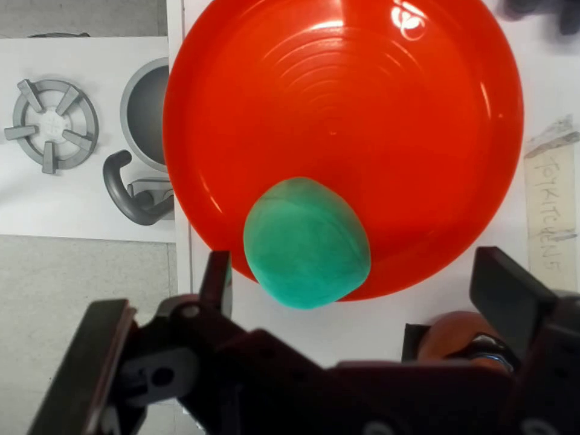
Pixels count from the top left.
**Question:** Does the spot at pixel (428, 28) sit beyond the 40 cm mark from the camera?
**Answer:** No.

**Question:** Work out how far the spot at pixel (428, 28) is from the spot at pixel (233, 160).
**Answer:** Just about 12.2 cm.

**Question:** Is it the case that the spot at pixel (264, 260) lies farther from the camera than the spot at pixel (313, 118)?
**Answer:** No.

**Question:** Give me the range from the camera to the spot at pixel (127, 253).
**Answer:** Its depth is about 115.8 cm.

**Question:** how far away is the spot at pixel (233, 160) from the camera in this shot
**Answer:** Maybe 25.4 cm.

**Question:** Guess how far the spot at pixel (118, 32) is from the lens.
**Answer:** Somewhere near 104.3 cm.

